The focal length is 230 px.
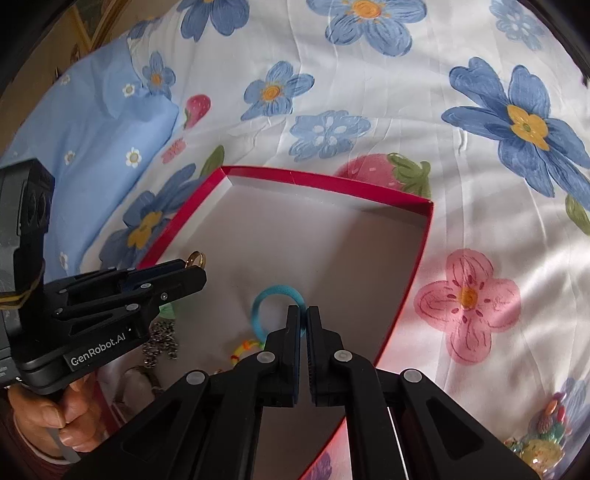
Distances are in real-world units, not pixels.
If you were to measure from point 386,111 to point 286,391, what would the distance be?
32.4 cm

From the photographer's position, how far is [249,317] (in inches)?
5.94

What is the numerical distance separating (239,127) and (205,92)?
0.638 ft

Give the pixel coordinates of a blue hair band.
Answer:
[266, 299]

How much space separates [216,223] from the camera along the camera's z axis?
0.214 meters

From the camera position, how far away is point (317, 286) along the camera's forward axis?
0.484 ft

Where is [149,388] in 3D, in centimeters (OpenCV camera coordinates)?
(-12.8, 11.5, 13.6)

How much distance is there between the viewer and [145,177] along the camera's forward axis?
42.3 centimetres

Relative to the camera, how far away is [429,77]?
22.1 centimetres

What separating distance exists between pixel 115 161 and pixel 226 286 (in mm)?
515

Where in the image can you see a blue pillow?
(85, 118)

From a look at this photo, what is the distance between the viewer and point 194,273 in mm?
148

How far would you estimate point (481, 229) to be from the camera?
137mm

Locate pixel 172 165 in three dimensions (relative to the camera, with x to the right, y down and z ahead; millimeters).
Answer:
(-265, -183, 396)

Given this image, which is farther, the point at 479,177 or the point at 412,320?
the point at 479,177

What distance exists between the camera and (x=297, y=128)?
11.37 inches

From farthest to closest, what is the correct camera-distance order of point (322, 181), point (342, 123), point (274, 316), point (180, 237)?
point (342, 123) → point (180, 237) → point (322, 181) → point (274, 316)

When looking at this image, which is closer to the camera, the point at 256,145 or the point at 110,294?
the point at 110,294

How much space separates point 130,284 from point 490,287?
25.6 cm
